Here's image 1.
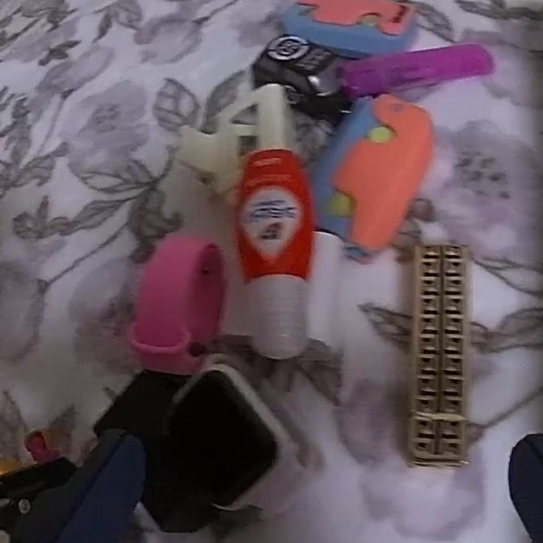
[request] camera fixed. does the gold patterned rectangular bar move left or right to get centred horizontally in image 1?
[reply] left
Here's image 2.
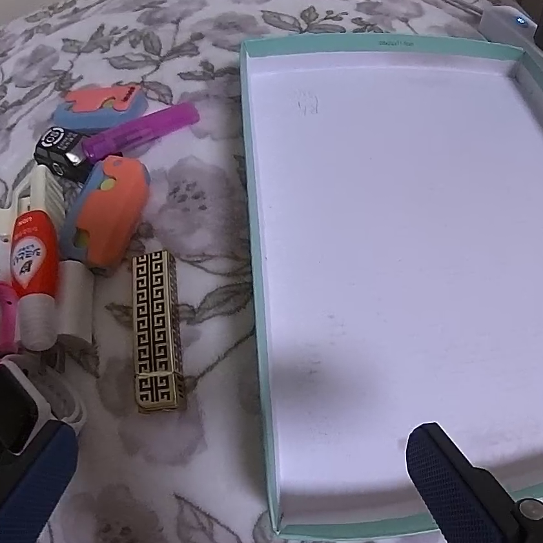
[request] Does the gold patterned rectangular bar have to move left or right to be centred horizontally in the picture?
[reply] right
